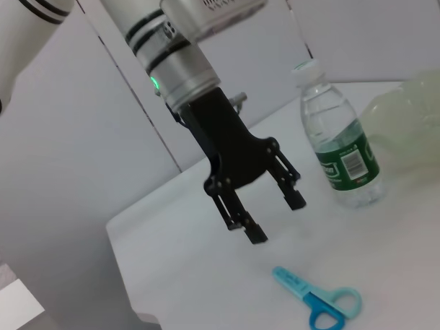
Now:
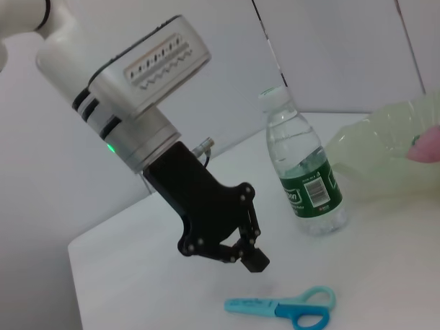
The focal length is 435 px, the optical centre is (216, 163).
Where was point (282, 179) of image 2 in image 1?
[318, 153]
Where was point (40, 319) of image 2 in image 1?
[84, 296]
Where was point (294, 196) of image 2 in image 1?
[331, 170]
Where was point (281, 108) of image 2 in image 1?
[315, 82]
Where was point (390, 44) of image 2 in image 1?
[422, 8]
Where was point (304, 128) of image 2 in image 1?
[339, 101]
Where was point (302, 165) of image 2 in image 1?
[338, 138]
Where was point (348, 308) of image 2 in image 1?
[392, 278]
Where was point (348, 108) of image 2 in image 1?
[379, 77]
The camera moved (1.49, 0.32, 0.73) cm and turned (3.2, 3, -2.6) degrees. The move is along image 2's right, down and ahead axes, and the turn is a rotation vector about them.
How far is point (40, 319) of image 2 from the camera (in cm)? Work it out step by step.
In image 1: (84, 296)
Lens distortion: small
Corrected for the turn = (84, 296) rotated by (-3.2, -3, 2.6) degrees = (49, 319)
Shift in x = 49 - 40 = 9 px, too small to triangulate
Depth ~ 90.9 cm
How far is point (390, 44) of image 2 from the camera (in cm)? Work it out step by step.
In image 1: (422, 8)
Lens distortion: small
Corrected for the turn = (422, 8) rotated by (-3.2, -3, 2.6) degrees = (397, 47)
Shift in x = 397 - 390 = 7 px, too small to triangulate
Depth ~ 69.1 cm
